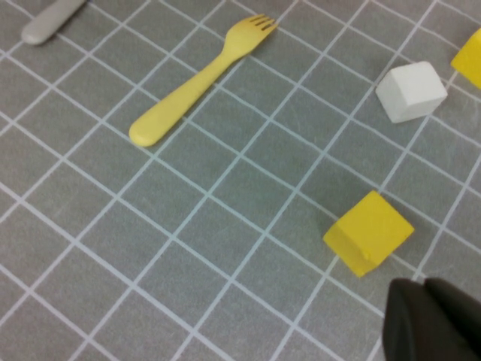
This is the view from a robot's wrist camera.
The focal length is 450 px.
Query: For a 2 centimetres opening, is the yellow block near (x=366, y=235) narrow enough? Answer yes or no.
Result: No
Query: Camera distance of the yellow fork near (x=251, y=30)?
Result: 39.7 centimetres
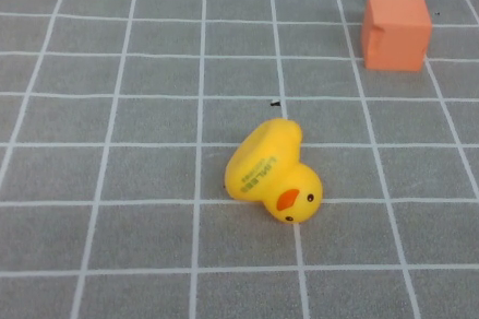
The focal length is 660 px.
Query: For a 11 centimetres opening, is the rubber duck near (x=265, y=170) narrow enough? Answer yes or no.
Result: Yes
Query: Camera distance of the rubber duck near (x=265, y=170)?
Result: 29.8 centimetres
